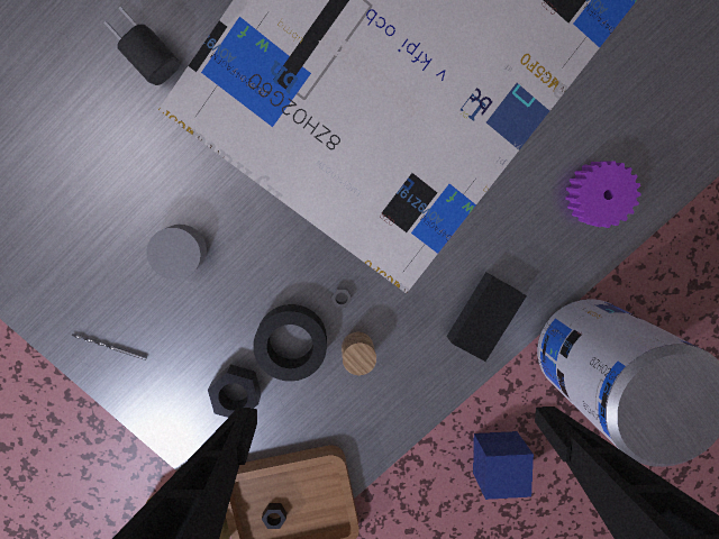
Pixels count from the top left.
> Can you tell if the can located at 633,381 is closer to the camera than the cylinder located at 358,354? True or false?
true
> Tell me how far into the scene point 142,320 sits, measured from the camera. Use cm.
The camera is 38.8 cm from point 142,320.
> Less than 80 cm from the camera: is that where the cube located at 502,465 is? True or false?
true
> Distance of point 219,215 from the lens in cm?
About 37.7 cm from the camera.
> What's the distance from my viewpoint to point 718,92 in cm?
It's 38.2 cm away.
